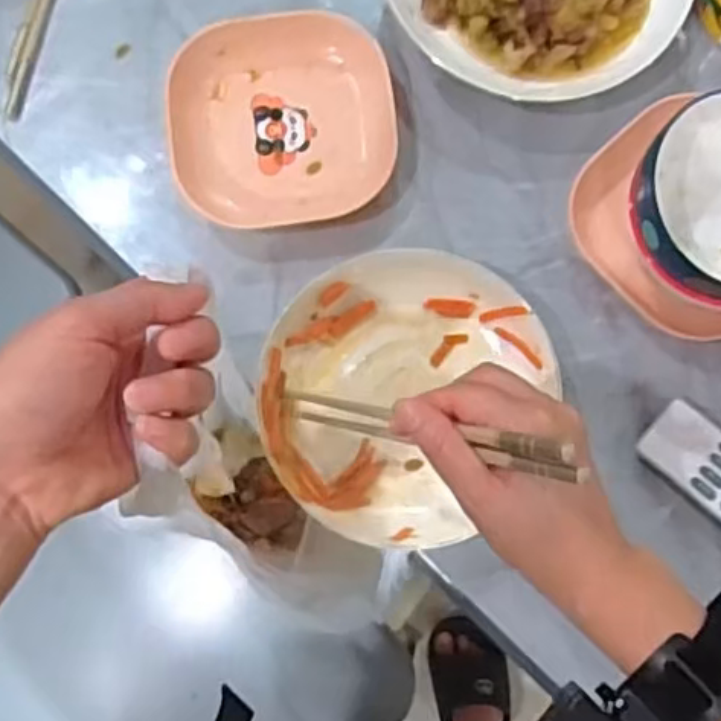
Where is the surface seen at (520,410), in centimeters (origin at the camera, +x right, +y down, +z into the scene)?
(7.0, 2.2, 39.3)

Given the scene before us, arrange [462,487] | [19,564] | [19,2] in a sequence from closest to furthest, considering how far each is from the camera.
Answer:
1. [19,564]
2. [462,487]
3. [19,2]

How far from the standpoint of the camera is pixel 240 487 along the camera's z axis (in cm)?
72.8

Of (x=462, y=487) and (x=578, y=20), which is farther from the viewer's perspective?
(x=578, y=20)

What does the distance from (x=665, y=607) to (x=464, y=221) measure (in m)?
0.296

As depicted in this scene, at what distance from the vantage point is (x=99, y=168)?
60.2cm

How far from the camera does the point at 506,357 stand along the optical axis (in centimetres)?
54.9

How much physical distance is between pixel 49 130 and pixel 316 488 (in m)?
0.296

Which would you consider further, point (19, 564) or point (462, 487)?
point (462, 487)

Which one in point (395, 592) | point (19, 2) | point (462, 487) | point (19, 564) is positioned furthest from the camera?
point (19, 2)

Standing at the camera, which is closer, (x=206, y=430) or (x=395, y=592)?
(x=395, y=592)

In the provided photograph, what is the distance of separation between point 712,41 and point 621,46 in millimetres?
68

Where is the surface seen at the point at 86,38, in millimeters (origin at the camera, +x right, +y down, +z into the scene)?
(-181, -213, 620)

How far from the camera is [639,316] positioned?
55.7cm

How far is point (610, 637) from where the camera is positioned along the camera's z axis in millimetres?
376

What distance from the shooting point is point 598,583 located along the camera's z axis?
1.242 feet

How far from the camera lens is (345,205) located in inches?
23.20

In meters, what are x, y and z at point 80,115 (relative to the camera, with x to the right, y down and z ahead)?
(-0.183, -0.160, 0.609)

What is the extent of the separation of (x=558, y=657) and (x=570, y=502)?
17.9 cm

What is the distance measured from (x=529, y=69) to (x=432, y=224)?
119 millimetres

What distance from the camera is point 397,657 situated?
0.837m

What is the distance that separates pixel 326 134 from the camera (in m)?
0.600

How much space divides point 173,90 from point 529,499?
1.170 ft
